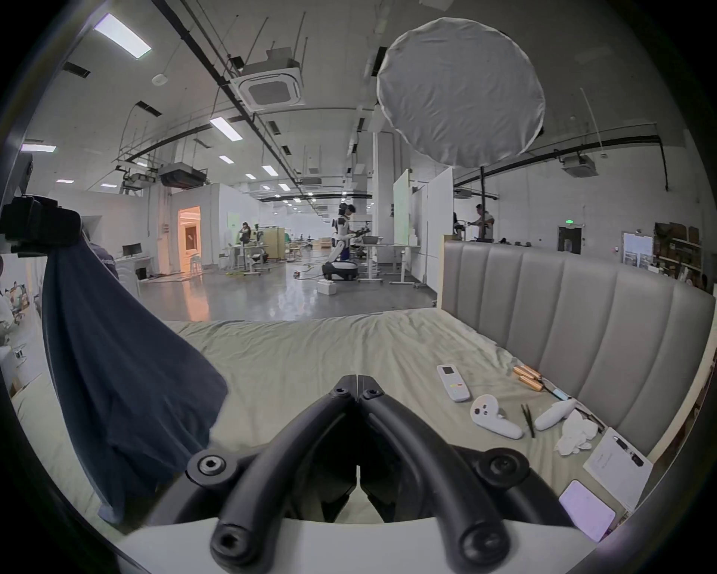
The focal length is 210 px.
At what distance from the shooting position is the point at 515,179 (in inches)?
236.42

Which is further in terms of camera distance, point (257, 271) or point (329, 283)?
point (257, 271)

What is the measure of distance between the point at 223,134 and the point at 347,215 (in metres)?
5.109

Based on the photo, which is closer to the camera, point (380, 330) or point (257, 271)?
point (380, 330)

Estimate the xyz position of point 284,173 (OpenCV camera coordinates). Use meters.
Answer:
(-2.732, -4.173, 6.776)

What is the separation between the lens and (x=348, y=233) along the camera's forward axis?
407.2cm

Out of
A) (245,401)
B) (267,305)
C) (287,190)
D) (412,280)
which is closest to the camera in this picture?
(245,401)

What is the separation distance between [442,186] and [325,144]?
558.1cm

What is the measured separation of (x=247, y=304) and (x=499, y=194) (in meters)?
9.564

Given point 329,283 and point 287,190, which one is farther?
point 287,190

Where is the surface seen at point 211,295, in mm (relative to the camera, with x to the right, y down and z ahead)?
(-2750, 145, 3350)

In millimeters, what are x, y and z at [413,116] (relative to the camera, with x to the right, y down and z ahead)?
(285, -884, 838)

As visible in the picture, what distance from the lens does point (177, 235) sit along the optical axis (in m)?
5.233

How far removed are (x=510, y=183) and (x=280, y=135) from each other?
872.9 cm

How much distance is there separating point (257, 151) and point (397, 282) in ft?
20.765

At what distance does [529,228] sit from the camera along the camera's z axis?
5915 millimetres

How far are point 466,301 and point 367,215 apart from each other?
673.1cm

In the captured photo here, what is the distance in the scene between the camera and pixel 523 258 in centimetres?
51.4

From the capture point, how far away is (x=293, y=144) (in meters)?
6.124

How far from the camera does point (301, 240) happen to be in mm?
6805

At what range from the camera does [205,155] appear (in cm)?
494.4

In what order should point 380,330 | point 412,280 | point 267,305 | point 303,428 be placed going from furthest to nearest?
point 412,280 > point 267,305 > point 380,330 > point 303,428

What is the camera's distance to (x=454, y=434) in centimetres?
32.6
